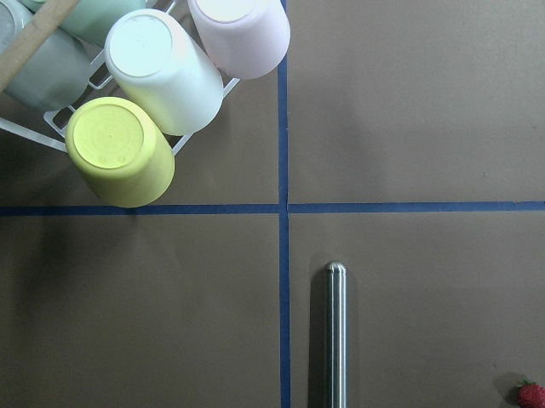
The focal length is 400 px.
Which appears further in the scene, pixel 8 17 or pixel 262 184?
pixel 262 184

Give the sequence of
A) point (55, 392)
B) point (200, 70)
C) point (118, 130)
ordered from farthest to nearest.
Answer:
1. point (55, 392)
2. point (200, 70)
3. point (118, 130)

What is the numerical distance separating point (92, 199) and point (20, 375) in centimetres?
19.3

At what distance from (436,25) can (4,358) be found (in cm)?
56.5

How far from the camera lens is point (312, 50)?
1.369 ft

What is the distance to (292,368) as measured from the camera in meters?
0.39

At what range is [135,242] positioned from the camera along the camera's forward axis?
408 mm

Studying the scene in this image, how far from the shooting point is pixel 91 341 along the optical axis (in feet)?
1.32

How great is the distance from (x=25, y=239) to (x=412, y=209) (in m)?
0.40

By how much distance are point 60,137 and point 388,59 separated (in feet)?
1.16

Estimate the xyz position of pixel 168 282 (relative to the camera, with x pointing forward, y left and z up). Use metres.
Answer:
(0.404, 0.107, -0.078)

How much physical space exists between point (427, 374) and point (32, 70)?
0.44 meters

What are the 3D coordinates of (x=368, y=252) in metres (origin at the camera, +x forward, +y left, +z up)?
(0.400, -0.096, -0.047)

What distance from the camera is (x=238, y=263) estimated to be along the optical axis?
403 millimetres

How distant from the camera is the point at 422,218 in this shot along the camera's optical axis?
0.40m

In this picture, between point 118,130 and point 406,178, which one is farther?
point 406,178

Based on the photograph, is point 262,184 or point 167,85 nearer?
point 167,85

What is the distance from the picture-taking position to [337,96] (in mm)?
413

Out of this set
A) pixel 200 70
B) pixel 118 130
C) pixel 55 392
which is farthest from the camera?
pixel 55 392

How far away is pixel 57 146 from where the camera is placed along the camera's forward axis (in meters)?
0.35

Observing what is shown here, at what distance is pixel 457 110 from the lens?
40.8cm

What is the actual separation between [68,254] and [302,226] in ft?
0.80

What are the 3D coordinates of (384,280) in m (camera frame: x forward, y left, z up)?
(0.398, -0.112, -0.074)
